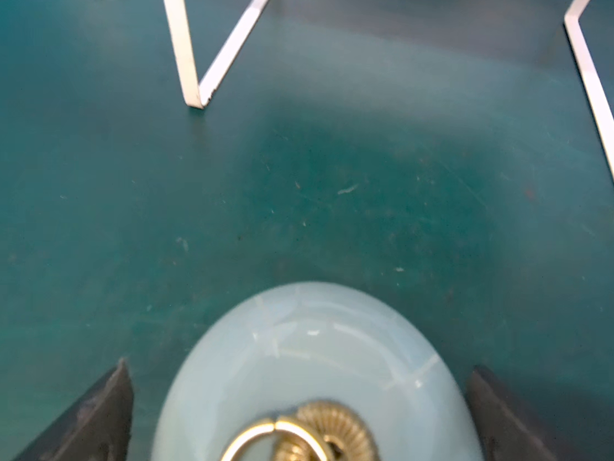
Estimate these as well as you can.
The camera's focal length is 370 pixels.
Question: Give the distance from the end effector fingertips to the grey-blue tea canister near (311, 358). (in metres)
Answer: approx. 0.020 m

